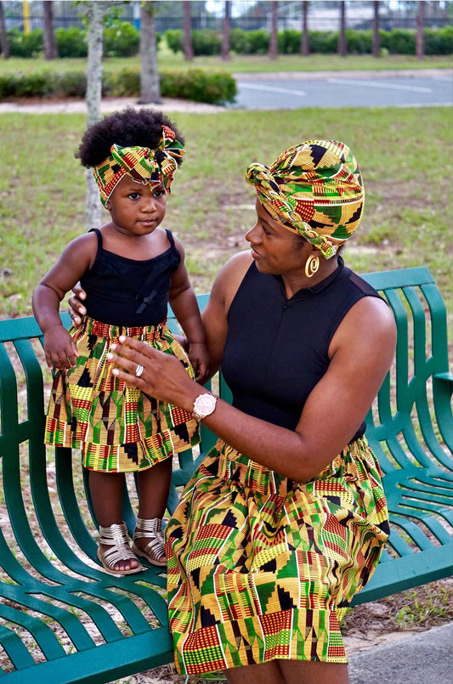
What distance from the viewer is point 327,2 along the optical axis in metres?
49.7

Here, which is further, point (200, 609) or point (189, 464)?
point (189, 464)

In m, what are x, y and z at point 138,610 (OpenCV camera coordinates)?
(-0.26, 0.78, 2.58)

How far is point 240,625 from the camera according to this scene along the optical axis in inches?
95.0

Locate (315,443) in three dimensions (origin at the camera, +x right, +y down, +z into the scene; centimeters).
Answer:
(25, 28, 250)

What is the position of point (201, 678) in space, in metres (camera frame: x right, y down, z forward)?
(-0.09, 1.16, 3.07)

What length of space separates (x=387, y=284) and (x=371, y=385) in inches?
53.9

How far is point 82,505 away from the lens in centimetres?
428

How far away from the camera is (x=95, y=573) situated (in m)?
2.79

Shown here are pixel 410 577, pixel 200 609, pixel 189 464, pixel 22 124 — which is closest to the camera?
pixel 200 609

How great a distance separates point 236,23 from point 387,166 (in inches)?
1593

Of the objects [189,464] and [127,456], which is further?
[189,464]

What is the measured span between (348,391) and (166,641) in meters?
0.87

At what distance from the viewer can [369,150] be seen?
12.1m

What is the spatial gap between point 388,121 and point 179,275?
12.5m

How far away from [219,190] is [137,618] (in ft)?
25.4

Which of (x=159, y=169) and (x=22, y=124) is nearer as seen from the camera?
(x=159, y=169)

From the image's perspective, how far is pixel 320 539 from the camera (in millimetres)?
2490

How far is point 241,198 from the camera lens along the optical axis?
9695 mm

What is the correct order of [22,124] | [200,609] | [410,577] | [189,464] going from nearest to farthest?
[200,609] < [410,577] < [189,464] < [22,124]

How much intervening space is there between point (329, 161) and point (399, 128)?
12.1 meters

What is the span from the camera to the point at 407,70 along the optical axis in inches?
1131

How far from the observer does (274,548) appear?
2.49m
